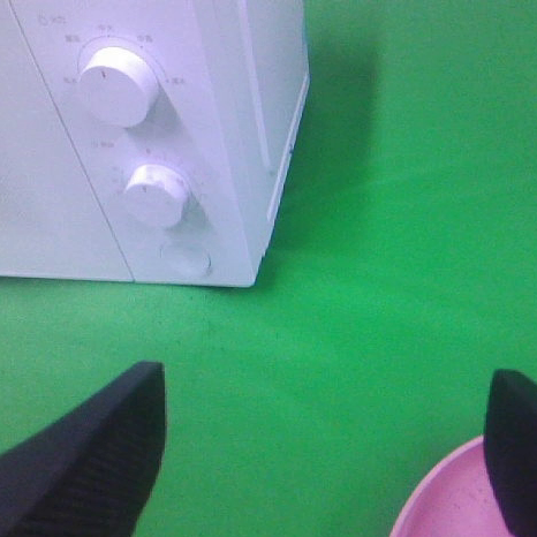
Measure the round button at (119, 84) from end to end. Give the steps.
Actual span ≈ 4.0 cm
Edge pixels: (97, 118), (138, 57)
Apparent span = √((138 - 97)² + (118 - 57)²) = 73 px
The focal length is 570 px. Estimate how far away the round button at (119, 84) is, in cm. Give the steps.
Distance from the camera = focal length × actual span / apparent span = 570 × 4.0 / 73 = 31.2 cm
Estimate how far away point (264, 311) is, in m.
0.416
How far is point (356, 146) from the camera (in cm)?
54.8
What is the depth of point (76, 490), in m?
0.078
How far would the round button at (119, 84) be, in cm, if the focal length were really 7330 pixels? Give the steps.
Distance from the camera = focal length × actual span / apparent span = 7330 × 4.0 / 73 = 401.6 cm
